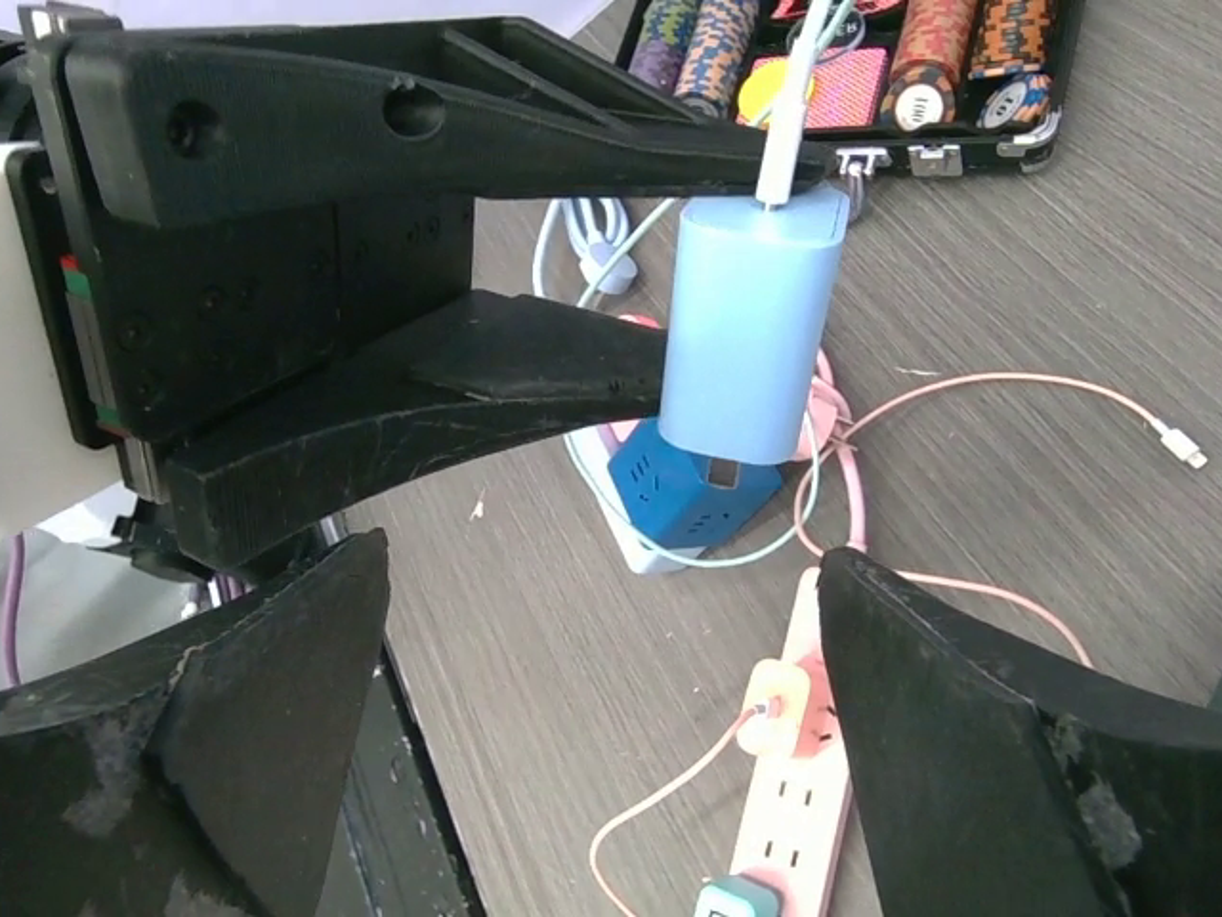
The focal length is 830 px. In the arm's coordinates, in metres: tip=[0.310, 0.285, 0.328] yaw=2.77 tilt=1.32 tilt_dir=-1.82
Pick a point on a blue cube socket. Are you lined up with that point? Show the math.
Blue cube socket: pixel (682, 497)
Going straight down, the gripper lands at: (871, 722)
Offset right in the picture ≈ -0.069 m
Offset up in the picture ≈ 0.104 m
Picture right, in the arm's axes = (cos(yaw), sin(yaw)) = (cos(2.77), sin(2.77)) = (-0.932, 0.363)
Picture up, in the arm's axes = (-sin(yaw), cos(yaw)) = (-0.363, -0.932)
Move = offset right · picture right + offset up · picture up = -0.069 · (-0.932, 0.363) + 0.104 · (-0.363, -0.932) = (0.027, -0.122) m
Goal = tip + move = (0.310, 0.285) + (0.027, -0.122) = (0.337, 0.163) m
Length of the move = √(0.027² + (-0.122)²) = 0.125 m
Lined up (within 0.02 m)? 0.125 ≥ 0.02, so no
